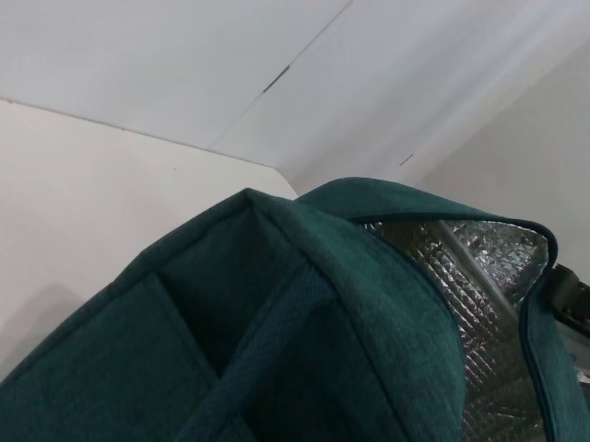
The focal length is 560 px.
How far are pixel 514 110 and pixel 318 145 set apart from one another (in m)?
0.980

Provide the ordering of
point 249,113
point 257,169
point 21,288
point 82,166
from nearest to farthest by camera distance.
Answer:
point 21,288 < point 82,166 < point 249,113 < point 257,169

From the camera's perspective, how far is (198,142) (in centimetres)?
66.5

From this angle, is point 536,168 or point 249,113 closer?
point 249,113

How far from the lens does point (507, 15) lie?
0.967m

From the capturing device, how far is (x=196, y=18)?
1.583ft

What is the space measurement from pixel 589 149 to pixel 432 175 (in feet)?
1.424

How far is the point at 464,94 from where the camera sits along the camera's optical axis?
1.211 m

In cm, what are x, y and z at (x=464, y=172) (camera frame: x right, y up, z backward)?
(53.4, 15.6, -172.2)

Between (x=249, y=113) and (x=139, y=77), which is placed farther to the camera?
(x=249, y=113)

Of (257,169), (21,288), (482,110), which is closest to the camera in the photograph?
(21,288)

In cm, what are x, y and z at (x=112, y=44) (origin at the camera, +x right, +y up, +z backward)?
(-13.9, 14.2, -44.8)

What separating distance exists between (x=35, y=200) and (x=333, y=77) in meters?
0.460

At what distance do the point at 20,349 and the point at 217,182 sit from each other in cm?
38.9

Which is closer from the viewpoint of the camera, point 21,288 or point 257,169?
point 21,288

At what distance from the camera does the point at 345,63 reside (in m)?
0.728

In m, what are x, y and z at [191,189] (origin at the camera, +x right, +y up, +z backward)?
(-0.103, 0.037, -0.595)

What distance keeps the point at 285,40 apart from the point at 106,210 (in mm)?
276

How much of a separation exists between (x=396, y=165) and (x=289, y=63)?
0.771 m

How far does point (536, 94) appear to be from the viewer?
163.0 cm

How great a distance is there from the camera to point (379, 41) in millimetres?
739

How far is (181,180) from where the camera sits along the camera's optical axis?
589 millimetres

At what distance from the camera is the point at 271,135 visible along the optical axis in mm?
774
